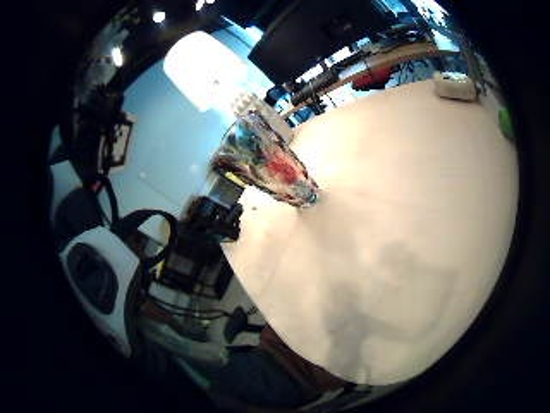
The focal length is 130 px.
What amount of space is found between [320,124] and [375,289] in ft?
2.163

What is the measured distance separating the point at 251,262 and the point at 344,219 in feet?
1.020

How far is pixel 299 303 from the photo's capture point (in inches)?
7.80

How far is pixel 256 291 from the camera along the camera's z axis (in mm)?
292

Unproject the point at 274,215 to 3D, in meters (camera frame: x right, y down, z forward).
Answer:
(-0.012, 0.095, 0.446)

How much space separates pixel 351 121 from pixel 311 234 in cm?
42.4

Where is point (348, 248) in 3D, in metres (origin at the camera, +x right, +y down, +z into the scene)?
(0.125, 0.108, 0.206)

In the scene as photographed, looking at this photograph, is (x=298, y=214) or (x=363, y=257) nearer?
(x=363, y=257)

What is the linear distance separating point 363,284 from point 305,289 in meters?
0.111

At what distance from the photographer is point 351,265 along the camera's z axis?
18.3cm

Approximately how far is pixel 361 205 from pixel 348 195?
4.5 centimetres

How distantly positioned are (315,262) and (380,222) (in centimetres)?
14.3

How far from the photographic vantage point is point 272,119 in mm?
722

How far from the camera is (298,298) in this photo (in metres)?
0.208

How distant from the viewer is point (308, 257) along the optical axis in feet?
0.841

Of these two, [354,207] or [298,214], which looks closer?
[354,207]

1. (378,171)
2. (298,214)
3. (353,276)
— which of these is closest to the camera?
(353,276)

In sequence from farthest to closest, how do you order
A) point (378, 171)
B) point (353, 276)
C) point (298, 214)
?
1. point (298, 214)
2. point (378, 171)
3. point (353, 276)

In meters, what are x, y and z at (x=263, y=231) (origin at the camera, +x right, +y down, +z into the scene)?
(-0.047, 0.148, 0.440)

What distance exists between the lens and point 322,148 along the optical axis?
0.464 m

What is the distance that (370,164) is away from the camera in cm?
26.6

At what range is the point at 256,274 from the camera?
334 mm

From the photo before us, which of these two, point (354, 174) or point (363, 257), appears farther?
point (354, 174)
